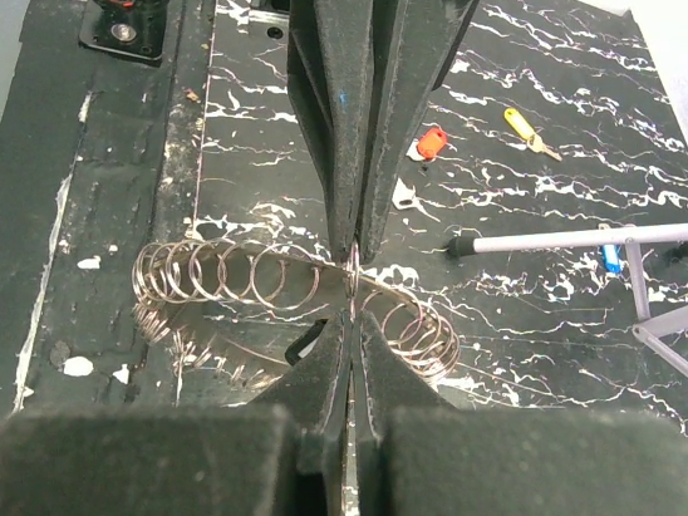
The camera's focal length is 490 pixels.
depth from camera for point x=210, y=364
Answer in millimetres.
366 millimetres.
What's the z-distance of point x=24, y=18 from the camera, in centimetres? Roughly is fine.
43 centimetres.
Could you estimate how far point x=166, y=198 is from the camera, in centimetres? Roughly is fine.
41 centimetres.
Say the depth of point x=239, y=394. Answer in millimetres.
363 millimetres.
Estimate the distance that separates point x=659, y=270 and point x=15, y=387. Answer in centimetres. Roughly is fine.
66 centimetres.
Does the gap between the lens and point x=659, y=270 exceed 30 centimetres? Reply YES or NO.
YES.
